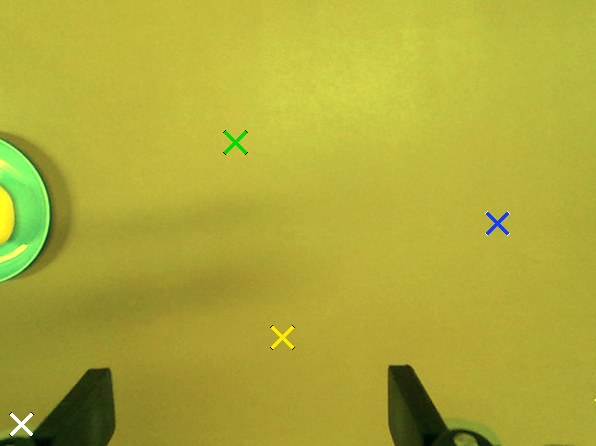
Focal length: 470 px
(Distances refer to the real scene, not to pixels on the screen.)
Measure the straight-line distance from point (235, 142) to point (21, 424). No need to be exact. 50 cm
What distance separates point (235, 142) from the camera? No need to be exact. 59 cm
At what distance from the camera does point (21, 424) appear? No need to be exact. 65 cm
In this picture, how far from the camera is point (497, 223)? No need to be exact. 63 cm
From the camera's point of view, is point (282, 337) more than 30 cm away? yes
